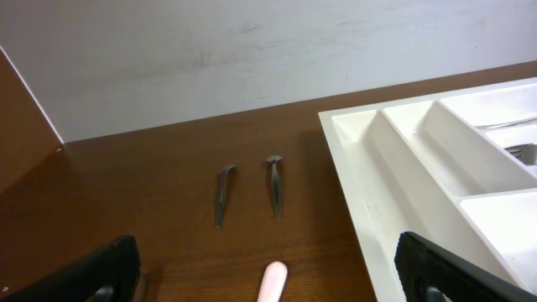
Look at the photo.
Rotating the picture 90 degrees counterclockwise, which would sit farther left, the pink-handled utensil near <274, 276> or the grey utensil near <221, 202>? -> The grey utensil
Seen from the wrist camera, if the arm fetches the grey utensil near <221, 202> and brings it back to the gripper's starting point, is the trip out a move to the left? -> Yes
